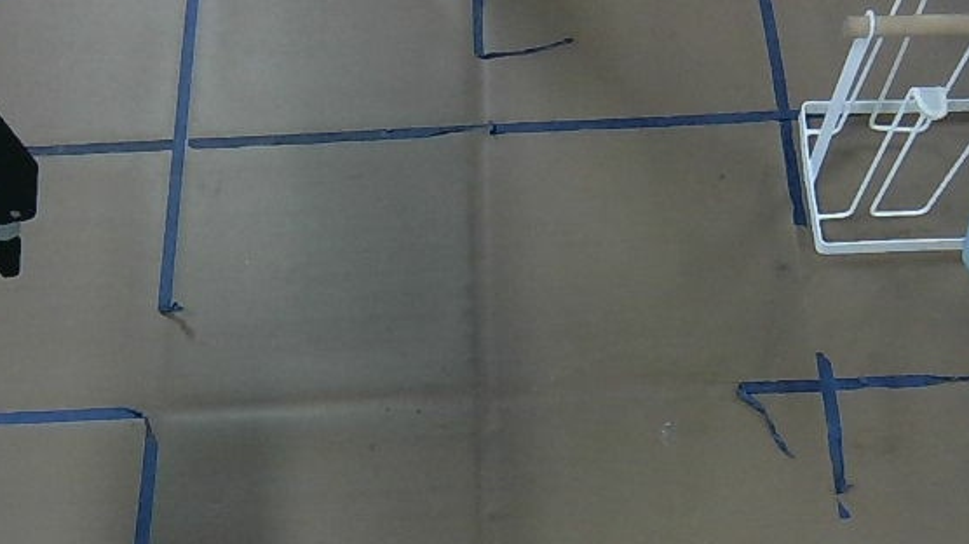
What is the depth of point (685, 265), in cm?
91.6
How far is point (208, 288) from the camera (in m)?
0.937
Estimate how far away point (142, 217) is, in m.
0.967
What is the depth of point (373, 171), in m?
0.970
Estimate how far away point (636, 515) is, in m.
0.841
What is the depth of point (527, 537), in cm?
83.9
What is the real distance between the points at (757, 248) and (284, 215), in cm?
36.7
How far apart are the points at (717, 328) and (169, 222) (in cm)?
43.3
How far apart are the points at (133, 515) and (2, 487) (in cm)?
10.0
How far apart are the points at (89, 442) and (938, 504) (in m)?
0.603
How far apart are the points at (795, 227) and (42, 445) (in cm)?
58.7
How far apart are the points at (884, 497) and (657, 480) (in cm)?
15.4
